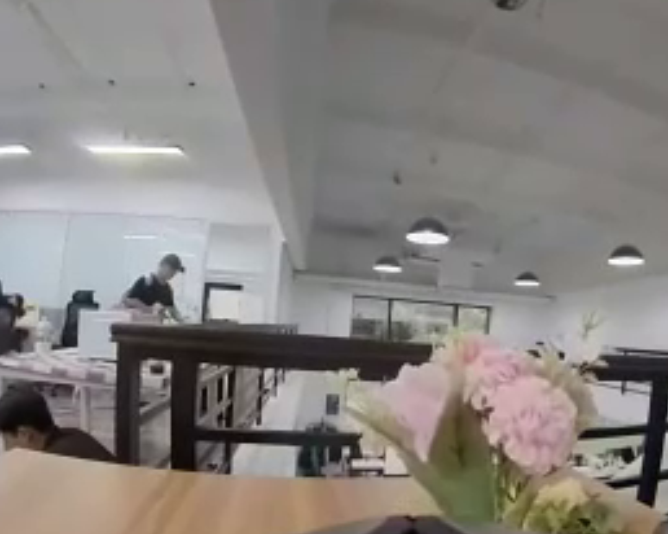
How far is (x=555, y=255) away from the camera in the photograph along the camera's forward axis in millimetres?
5823

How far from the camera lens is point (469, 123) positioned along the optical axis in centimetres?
425.1

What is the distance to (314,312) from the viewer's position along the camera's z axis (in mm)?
5610

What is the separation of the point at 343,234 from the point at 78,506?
5633mm

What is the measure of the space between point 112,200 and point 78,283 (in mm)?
1214

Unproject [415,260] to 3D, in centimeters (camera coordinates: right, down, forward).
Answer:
(126.3, -11.6, 599.2)

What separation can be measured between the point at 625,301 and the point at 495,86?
4.123m

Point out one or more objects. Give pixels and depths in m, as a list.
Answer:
- pink flowers (490,423): 0.172 m

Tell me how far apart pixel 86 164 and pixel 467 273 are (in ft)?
18.835

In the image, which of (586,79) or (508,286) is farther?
(508,286)

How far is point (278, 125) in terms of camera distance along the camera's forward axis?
2314mm

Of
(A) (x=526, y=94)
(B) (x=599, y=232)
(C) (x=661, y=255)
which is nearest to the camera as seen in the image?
(A) (x=526, y=94)

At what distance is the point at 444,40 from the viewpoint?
10.314 feet

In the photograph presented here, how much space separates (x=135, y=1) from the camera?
3.034 meters

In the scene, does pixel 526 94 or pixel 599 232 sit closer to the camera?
pixel 526 94

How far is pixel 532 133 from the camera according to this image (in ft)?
13.783

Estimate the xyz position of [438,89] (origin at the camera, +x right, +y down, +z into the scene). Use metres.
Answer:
(1.027, -1.845, 3.811)

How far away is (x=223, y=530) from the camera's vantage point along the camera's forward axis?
46.7 centimetres
